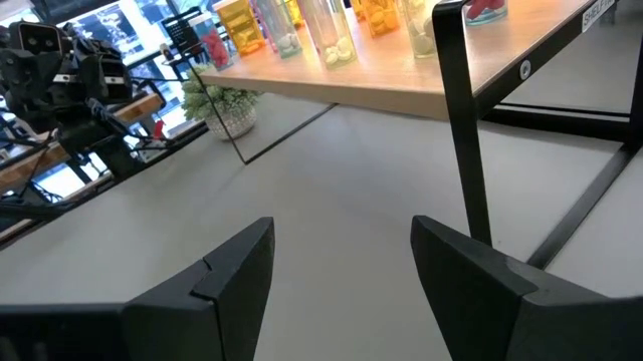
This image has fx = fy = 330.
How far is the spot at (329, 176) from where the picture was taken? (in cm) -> 38.6 centimetres
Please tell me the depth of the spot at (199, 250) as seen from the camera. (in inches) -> 14.2 inches
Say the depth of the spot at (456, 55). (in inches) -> 4.4 inches
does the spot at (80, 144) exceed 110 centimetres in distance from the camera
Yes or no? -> no
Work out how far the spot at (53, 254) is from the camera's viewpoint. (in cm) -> 49.1 centimetres
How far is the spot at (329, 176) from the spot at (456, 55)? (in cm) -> 27.9 centimetres
